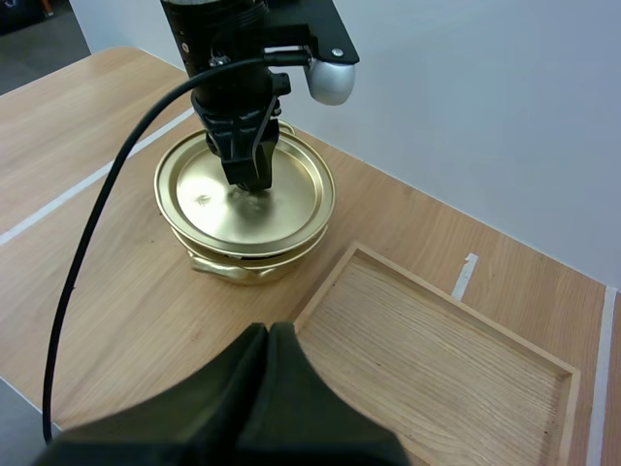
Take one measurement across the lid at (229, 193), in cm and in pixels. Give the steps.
Real size ≈ 17.2 cm
Endpoints: (155, 192), (334, 195)
Apparent size = √((334 - 155)² + (195 - 192)²) = 179 px
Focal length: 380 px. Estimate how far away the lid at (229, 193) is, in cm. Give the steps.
Depth = focal length × real size / apparent size = 380 × 17.2 / 179 = 36.5 cm
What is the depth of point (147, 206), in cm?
45.2
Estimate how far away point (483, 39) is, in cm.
35.5
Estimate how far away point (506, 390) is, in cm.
36.2
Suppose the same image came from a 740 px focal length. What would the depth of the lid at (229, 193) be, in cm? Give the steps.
Depth = focal length × real size / apparent size = 740 × 17.2 / 179 = 71.1 cm
